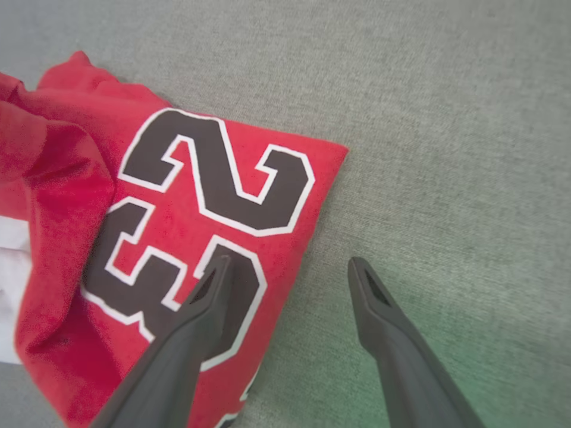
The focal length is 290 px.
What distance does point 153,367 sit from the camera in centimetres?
6.4

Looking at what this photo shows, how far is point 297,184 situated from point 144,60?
0.522 feet

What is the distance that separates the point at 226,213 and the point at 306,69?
4.00 inches

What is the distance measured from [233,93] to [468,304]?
15.7 centimetres

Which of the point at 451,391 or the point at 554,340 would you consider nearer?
the point at 451,391

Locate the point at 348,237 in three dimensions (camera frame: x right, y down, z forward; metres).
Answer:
(0.028, 0.010, 0.132)

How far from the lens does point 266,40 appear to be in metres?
0.17

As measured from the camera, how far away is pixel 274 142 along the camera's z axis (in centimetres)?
12.1

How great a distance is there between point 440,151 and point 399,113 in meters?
0.03

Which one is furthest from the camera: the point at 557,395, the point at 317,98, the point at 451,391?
the point at 317,98

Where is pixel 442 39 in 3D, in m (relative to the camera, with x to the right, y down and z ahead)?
(0.082, -0.091, 0.151)

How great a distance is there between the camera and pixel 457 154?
13.1 centimetres

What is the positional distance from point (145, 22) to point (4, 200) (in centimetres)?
15.5

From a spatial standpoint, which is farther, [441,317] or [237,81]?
[237,81]

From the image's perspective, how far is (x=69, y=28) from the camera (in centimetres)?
23.4

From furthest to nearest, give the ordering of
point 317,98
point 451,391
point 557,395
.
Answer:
point 317,98
point 557,395
point 451,391

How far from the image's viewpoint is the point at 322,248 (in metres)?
0.13

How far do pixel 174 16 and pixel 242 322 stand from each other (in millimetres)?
215

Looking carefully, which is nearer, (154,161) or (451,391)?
(451,391)

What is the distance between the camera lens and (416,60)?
15.0cm

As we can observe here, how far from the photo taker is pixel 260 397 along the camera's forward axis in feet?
0.41

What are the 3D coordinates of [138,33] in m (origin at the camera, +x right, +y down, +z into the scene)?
(-0.105, -0.130, 0.207)

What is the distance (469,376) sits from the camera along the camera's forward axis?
0.359ft
